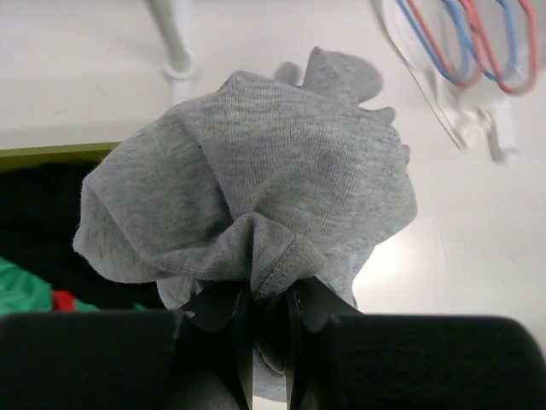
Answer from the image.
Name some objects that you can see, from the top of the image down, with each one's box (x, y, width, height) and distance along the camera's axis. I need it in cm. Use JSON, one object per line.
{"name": "white plastic stand", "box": [146, 0, 51, 104], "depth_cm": 42.0}
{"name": "white plastic stand", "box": [375, 0, 144, 163], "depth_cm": 55.6}
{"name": "black cloth", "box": [0, 163, 163, 146], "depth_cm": 35.9}
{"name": "green cloth", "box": [0, 258, 53, 57], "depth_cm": 38.8}

